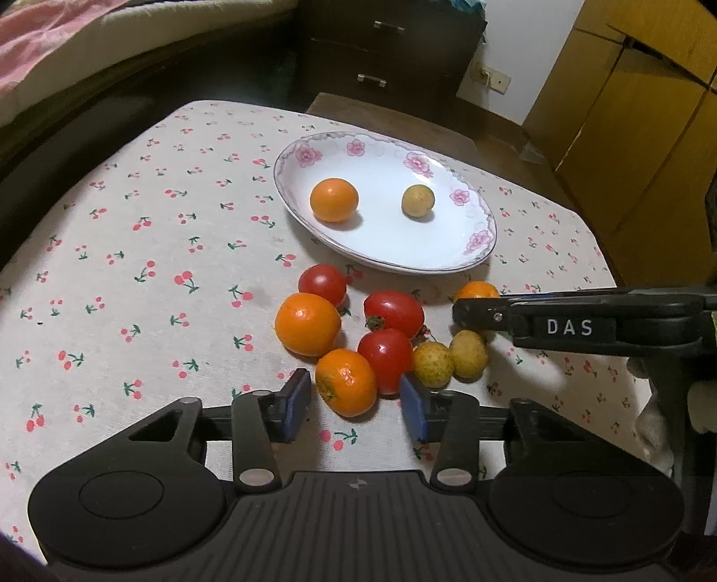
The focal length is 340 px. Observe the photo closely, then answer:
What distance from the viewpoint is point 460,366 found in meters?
0.191

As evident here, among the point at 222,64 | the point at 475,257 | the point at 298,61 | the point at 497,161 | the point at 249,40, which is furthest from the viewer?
the point at 497,161

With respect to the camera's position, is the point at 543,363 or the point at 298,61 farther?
the point at 298,61

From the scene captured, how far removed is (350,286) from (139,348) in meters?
0.140

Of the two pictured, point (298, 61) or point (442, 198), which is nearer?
point (442, 198)

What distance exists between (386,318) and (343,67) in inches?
40.36

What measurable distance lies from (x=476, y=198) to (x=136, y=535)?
0.318 m

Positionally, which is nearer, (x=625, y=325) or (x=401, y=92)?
(x=625, y=325)

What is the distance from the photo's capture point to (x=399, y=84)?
0.912 meters

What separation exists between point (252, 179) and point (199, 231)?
0.081 m

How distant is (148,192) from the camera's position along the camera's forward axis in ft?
0.741

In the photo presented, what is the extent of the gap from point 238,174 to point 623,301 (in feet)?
0.955

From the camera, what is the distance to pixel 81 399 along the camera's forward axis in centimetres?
12.7

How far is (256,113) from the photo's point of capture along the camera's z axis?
351 millimetres

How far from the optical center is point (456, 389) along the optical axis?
0.198 meters

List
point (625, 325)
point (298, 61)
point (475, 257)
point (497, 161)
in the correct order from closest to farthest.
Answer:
point (625, 325)
point (475, 257)
point (298, 61)
point (497, 161)

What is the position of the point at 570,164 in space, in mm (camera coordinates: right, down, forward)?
(748, -483, 935)

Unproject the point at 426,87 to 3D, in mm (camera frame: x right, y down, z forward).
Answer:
(222, -690, 910)

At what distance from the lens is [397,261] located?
0.798 ft

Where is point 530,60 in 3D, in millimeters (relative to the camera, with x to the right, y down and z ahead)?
(744, -1035, 1018)

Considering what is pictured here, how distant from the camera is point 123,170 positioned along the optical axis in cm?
23.4

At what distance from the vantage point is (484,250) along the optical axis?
0.235m

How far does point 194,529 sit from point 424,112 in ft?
3.880
